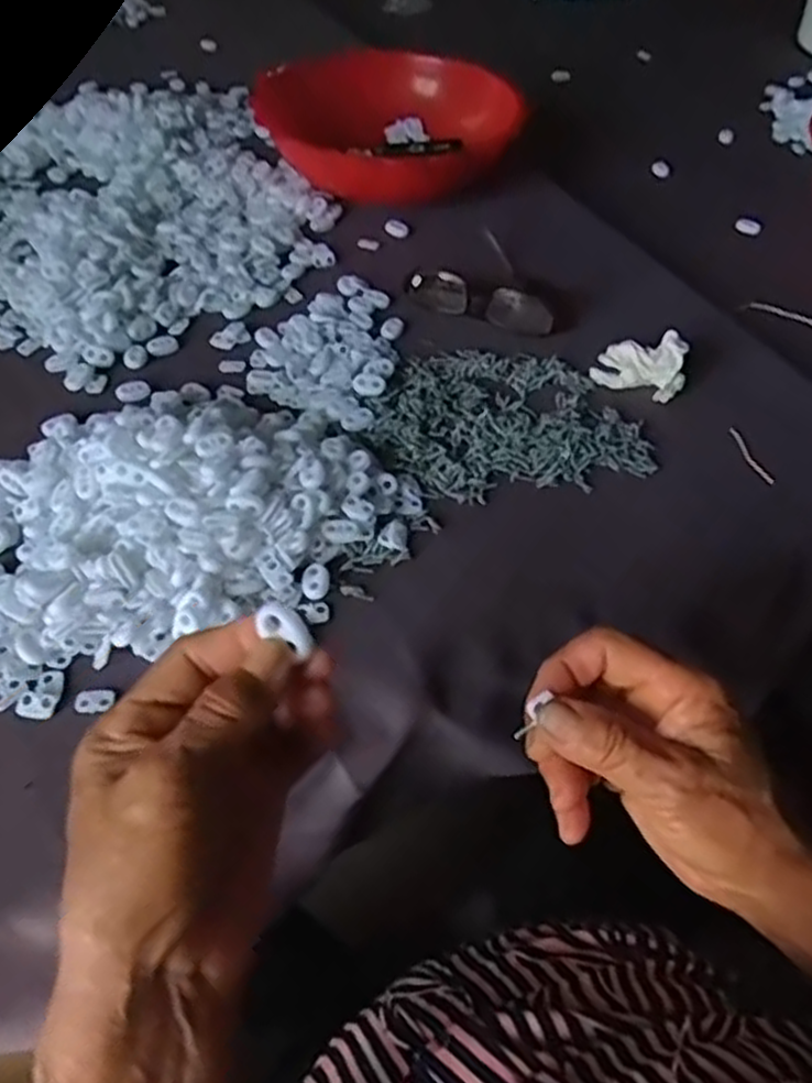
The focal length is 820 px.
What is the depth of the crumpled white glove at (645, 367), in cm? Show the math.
Edges: (588, 374), (685, 374)
Real span ~ 6.8 cm
Apparent span = 685 - 588 = 97 px
Distance = focal length * real span / apparent span = 820 * 6.8 / 97 = 57.5 cm
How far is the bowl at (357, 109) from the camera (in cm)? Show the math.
Edges: (251, 106), (525, 120)
Real span ~ 25.2 cm
Apparent span = sqrt((525 - 251)**2 + (120 - 106)**2) = 274 px
Distance = focal length * real span / apparent span = 820 * 25.2 / 274 = 75.4 cm
